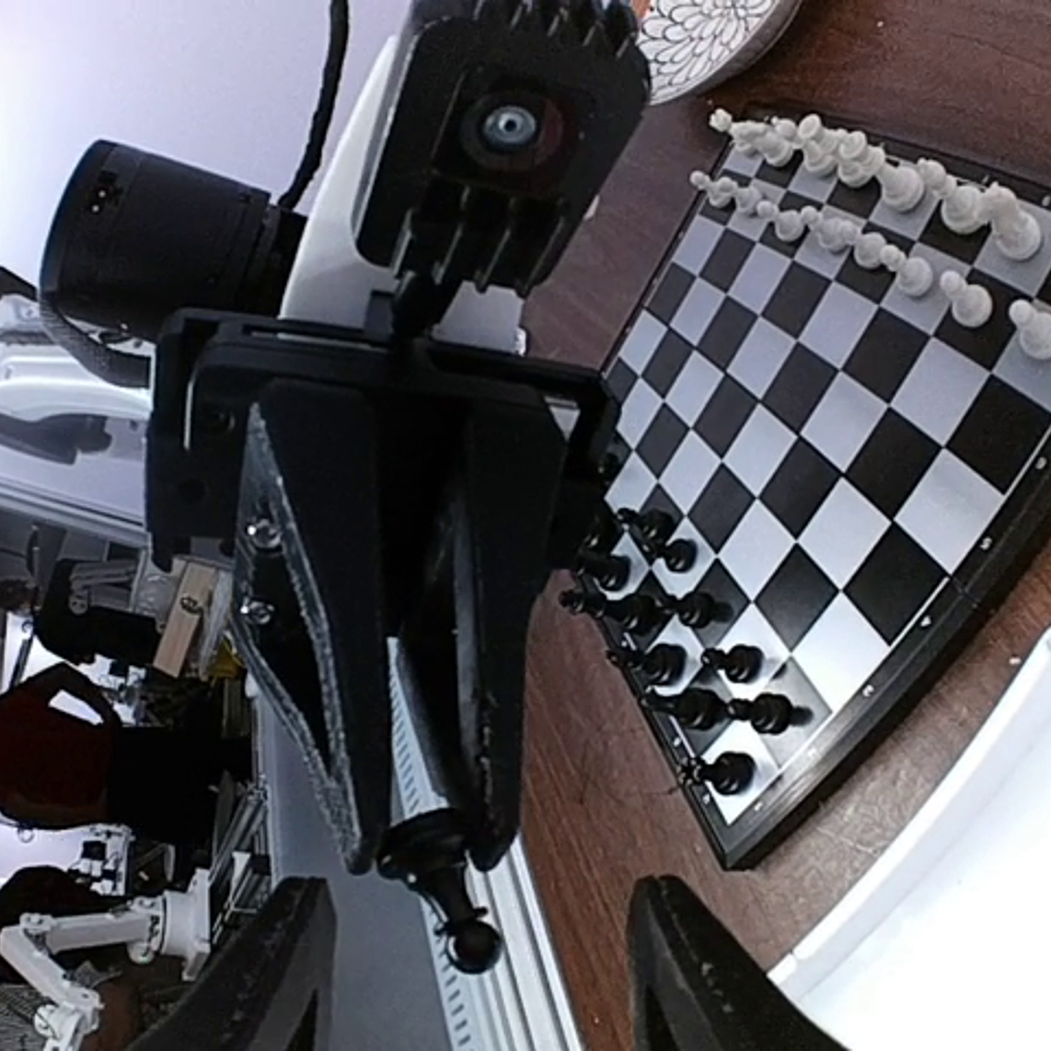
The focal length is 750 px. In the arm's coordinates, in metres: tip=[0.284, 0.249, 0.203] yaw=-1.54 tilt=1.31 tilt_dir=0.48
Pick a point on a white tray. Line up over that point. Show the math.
White tray: pixel (999, 929)
Where the gripper would land: (485, 918)
Error right in the picture: about -0.007 m (as if seen from straight overhead; perspective puts the point's pixel right of the landing spot)
Error up in the picture: about -0.017 m
Picture right, in the arm's axes = (cos(yaw), sin(yaw)) = (cos(-1.54), sin(-1.54)) = (0.031, -1.000)
Picture up, in the arm's axes = (-sin(yaw), cos(yaw)) = (1.000, 0.031)
Move = error right * picture right + error up * picture up = -0.007 * (0.031, -1.000) + (-0.017) * (1.000, 0.031) = (-0.017, 0.006) m
Target = tip + move = (0.284, 0.249) + (-0.017, 0.006) = (0.267, 0.255) m
Length of the move = sqrt((-0.017)^2 + 0.006^2) = 0.018 m
Lined up before the move (within 0.02 m)? 0.018 < 0.02, so yes
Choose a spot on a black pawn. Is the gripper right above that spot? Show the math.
Black pawn: pixel (664, 662)
Where the gripper would land: (485, 918)
Error right in the picture: about -0.119 m (as if seen from straight overhead; perspective puts the point's pixel right of the landing spot)
Error up in the picture: about 0.128 m
Picture right, in the arm's axes = (cos(yaw), sin(yaw)) = (cos(-1.54), sin(-1.54)) = (0.031, -1.000)
Picture up, in the arm's axes = (-sin(yaw), cos(yaw)) = (1.000, 0.031)
Move = error right * picture right + error up * picture up = -0.119 * (0.031, -1.000) + 0.128 * (1.000, 0.031) = (0.124, 0.123) m
Target = tip + move = (0.284, 0.249) + (0.124, 0.123) = (0.408, 0.372) m
Length of the move = sqrt(0.124^2 + 0.123^2) = 0.175 m
Lined up (within 0.02 m)? 0.175 >= 0.02, so no
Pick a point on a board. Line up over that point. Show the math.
Board: pixel (863, 458)
Where the gripper would land: (485, 918)
Error right in the picture: about 0.003 m
Error up in the picture: about 0.156 m
Picture right, in the arm's axes = (cos(yaw), sin(yaw)) = (cos(-1.54), sin(-1.54)) = (0.031, -1.000)
Picture up, in the arm's axes = (-sin(yaw), cos(yaw)) = (1.000, 0.031)
Move = error right * picture right + error up * picture up = 0.003 * (0.031, -1.000) + 0.156 * (1.000, 0.031) = (0.156, 0.002) m
Target = tip + move = (0.284, 0.249) + (0.156, 0.002) = (0.440, 0.251) m
Length of the move = sqrt(0.156^2 + 0.002^2) = 0.156 m
Lined up before the move (within 0.02 m)? 0.156 >= 0.02, so no
